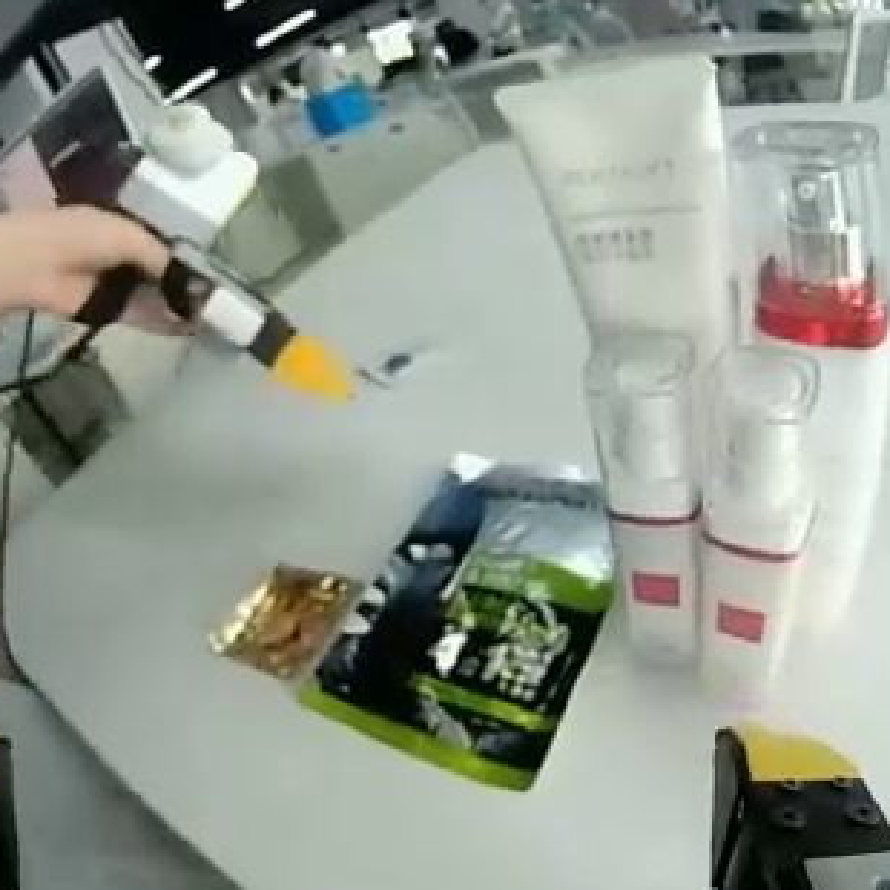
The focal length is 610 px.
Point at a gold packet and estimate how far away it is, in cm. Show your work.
Position in the image: (279, 621)
Edges: (249, 667), (320, 573)
Size in the image = √((320 − 249)² + (667 − 573)²) = 118 px
True size ≈ 6.1 cm
Depth = focal length × true size / size in the image = 610 × 6.1 / 118 = 31.5 cm
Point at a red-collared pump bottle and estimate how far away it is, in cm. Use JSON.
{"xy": [828, 409], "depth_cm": 12.0}
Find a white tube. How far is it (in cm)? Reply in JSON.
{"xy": [624, 216], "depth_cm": 13.7}
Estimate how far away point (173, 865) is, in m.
0.213
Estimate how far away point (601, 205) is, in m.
0.139
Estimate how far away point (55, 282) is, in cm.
30.7
